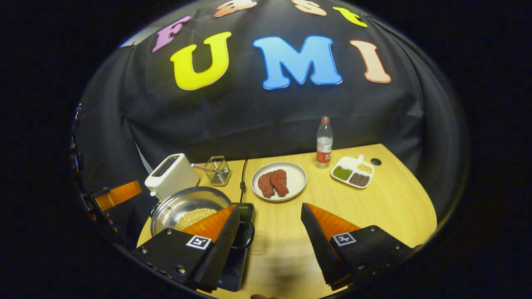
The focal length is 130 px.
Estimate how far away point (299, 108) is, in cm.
52.7
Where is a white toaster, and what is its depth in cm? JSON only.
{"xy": [172, 177], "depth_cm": 36.9}
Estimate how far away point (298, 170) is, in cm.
52.1
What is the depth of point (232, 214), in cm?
12.2
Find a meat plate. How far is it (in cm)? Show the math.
Pixel: (296, 175)
Opposite edges: (251, 181), (306, 181)
Size in the image = 306 - 251 = 55 px
True size: about 20.9 cm
Distance = focal length * true size / size in the image = 130 * 20.9 / 55 = 49.4 cm
